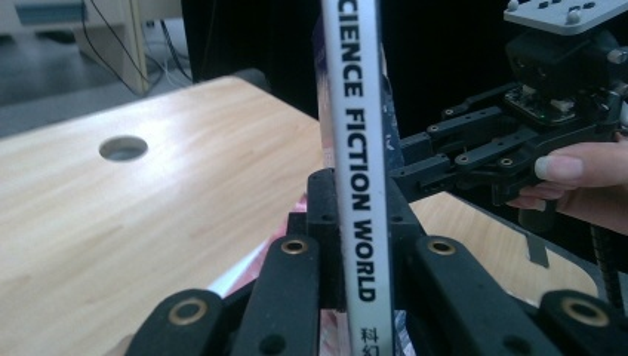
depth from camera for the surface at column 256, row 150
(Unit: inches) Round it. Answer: 17 in.
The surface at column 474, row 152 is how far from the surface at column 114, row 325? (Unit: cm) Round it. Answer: 27 cm.
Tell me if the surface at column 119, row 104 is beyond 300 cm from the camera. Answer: No.
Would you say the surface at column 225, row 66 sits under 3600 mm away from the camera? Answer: Yes.
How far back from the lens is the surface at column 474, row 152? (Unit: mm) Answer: 186 mm.
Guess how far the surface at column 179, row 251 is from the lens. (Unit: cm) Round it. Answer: 29 cm.
